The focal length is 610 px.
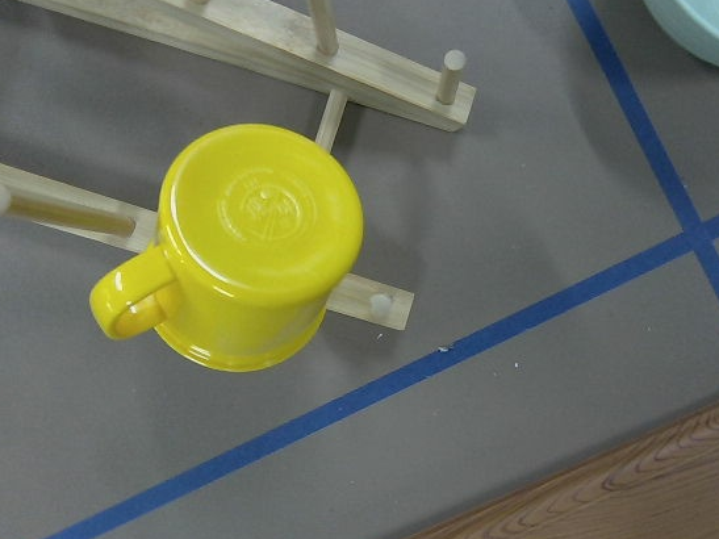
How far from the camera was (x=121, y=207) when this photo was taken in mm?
257

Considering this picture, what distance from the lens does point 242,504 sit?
29.7 centimetres

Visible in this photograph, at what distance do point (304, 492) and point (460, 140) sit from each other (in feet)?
0.62

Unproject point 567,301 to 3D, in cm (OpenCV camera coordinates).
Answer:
(10.1, 1.6, 29.5)

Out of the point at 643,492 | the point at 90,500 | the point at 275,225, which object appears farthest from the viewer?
the point at 90,500

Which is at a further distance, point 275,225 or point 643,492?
point 643,492

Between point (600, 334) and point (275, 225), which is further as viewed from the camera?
point (600, 334)

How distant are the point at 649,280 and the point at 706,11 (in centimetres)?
13.6

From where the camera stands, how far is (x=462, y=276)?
29.8cm

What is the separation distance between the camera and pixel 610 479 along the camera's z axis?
0.28m

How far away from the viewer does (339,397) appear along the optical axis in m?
0.30

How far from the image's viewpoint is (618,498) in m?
0.28

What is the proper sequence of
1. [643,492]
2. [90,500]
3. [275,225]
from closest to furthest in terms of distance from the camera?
[275,225] → [643,492] → [90,500]

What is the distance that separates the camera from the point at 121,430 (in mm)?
301

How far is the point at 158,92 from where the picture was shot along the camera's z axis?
1.009 ft

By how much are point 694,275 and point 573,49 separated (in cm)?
12.7

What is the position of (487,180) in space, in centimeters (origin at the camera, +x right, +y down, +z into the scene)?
(6.3, -4.4, 29.9)

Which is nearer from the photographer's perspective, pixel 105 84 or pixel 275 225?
pixel 275 225

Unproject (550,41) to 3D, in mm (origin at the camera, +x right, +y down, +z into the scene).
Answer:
(95, -114, 301)

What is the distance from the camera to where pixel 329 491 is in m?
0.30

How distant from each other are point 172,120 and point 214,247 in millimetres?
145

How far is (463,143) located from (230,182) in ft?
0.47

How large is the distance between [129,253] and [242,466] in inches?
4.65
